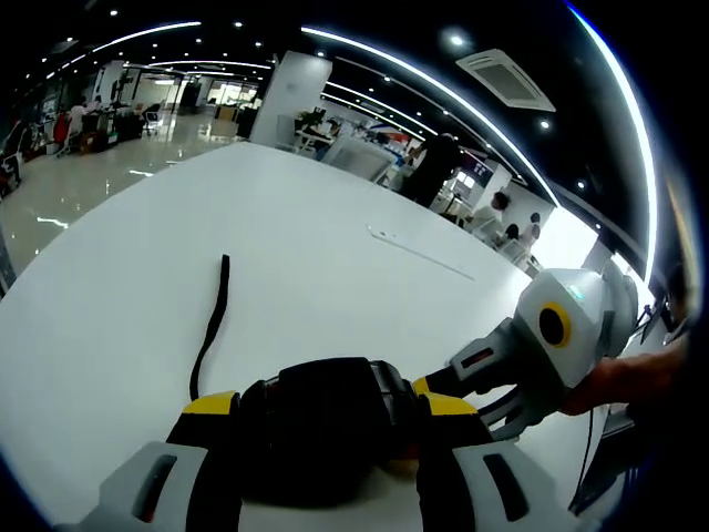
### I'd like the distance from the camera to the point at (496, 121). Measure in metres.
About 3.14 meters.

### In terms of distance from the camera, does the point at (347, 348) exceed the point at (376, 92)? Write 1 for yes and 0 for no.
0

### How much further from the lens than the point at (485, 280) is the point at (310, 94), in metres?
About 3.19 meters.

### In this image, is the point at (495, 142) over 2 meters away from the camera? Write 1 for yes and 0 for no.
1

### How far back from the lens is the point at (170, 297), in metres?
About 0.16 meters.

